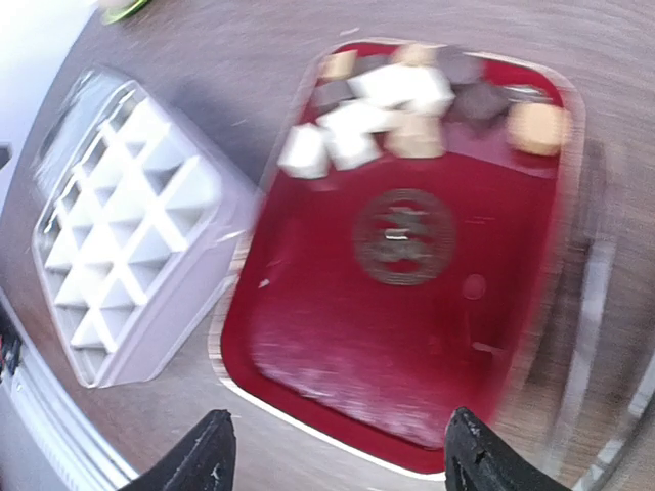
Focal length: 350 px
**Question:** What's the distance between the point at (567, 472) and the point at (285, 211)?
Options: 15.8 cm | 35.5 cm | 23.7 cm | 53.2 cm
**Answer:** 23.7 cm

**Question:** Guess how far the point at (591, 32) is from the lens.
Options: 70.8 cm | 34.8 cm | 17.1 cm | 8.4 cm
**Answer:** 17.1 cm

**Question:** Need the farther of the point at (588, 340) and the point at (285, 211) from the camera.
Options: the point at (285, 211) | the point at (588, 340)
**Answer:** the point at (285, 211)

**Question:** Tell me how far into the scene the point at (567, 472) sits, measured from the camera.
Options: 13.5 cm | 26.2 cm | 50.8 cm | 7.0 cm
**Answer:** 13.5 cm

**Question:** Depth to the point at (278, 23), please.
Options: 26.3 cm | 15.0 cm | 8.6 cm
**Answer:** 26.3 cm

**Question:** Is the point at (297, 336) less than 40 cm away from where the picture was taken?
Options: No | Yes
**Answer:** Yes

